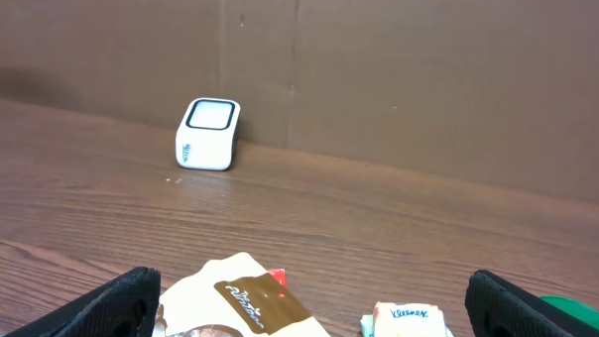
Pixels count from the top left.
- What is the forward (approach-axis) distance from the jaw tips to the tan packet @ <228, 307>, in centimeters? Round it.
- About 12 centimeters, forward only.
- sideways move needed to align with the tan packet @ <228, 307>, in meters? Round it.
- Something like 0.07 meters left.
